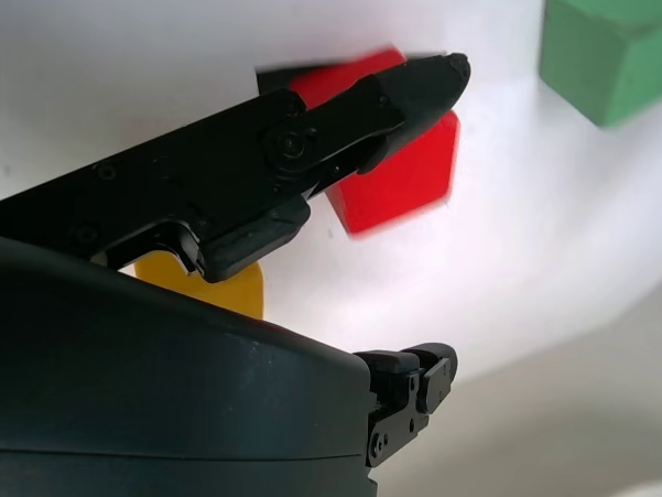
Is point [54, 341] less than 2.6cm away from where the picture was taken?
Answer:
no
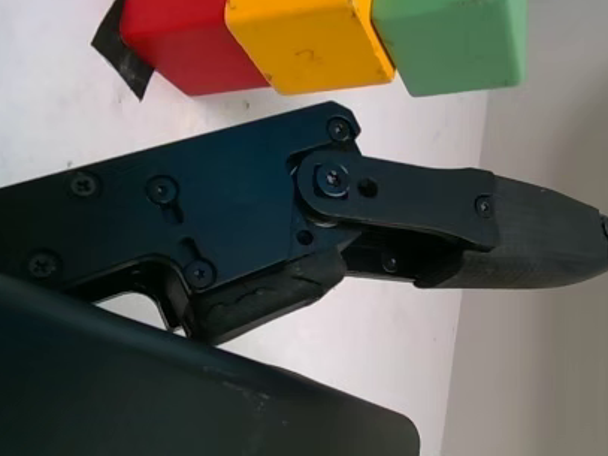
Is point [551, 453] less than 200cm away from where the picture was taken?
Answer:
yes
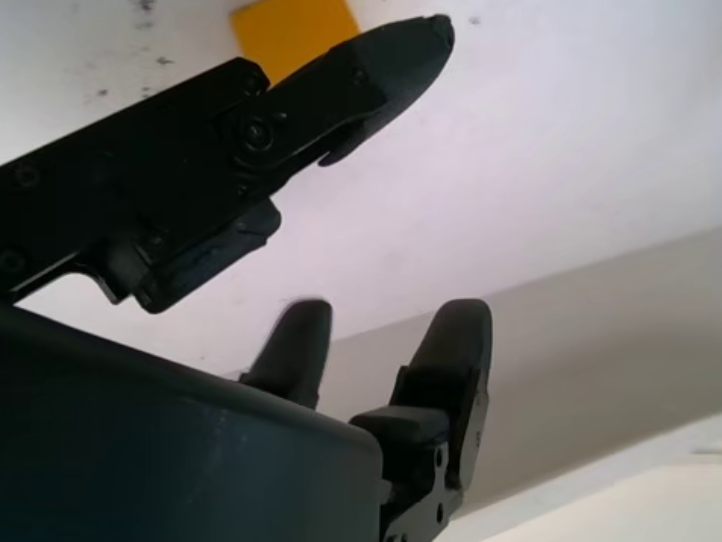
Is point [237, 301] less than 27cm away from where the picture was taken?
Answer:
no
